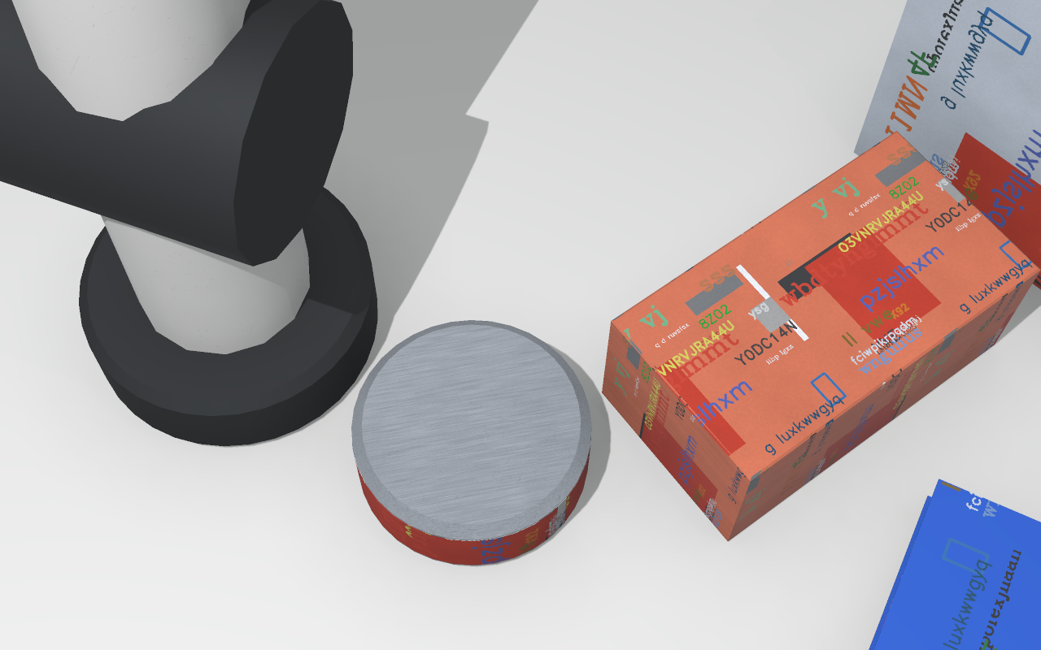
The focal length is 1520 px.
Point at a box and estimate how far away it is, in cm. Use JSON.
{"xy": [812, 331], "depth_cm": 52.5}
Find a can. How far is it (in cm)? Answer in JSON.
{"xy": [472, 442], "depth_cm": 53.2}
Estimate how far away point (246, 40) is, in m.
0.420
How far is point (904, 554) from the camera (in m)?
0.550
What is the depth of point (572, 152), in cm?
63.1
